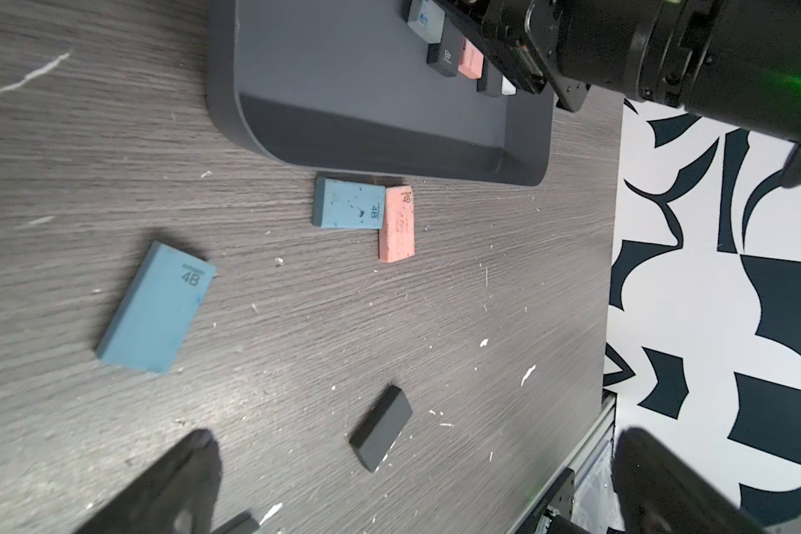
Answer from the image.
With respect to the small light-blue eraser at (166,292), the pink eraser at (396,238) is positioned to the right in the frame.
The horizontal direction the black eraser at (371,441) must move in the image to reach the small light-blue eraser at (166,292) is left.
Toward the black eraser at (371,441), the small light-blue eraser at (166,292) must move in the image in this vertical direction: down.
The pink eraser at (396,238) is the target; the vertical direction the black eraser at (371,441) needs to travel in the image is up.
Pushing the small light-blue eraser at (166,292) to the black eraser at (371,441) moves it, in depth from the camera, farther
